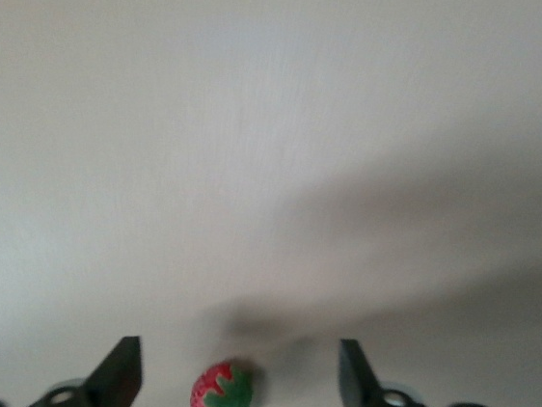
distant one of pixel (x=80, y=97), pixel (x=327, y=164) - pixel (x=80, y=97)
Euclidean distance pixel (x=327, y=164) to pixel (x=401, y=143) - 3.3 centimeters
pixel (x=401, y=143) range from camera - 16.2 centimeters
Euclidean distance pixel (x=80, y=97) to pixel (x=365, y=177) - 15.7 centimeters
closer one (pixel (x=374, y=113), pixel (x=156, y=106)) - pixel (x=374, y=113)
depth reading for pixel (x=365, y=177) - 16.8 centimeters
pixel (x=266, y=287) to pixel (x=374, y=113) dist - 9.7 centimeters
